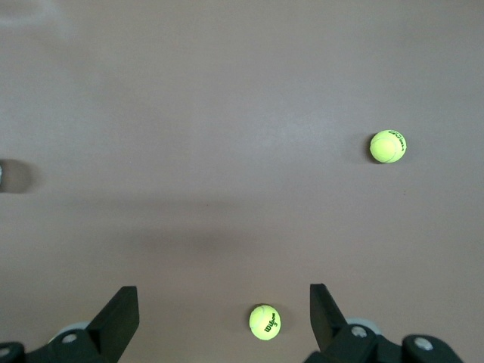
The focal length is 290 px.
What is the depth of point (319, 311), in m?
0.13
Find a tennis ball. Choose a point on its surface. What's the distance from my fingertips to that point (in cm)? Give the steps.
Where the fingertips would meet: at (224, 289), depth ≈ 16.4 cm
Tennis ball: at (265, 321), depth ≈ 60.8 cm
Ahead = object depth - fingertip depth = 60.8 - 16.4 = 44.4 cm
Right of the fingertips ≈ 5.7 cm
Down from the fingertips ≈ 23.1 cm
Distance = sqrt(ahead^2 + right^2 + down^2) = sqrt(44.4^2 + 5.7^2 + 23.1^2) = 50.4 cm
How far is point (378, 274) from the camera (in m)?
0.65
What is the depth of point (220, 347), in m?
0.68
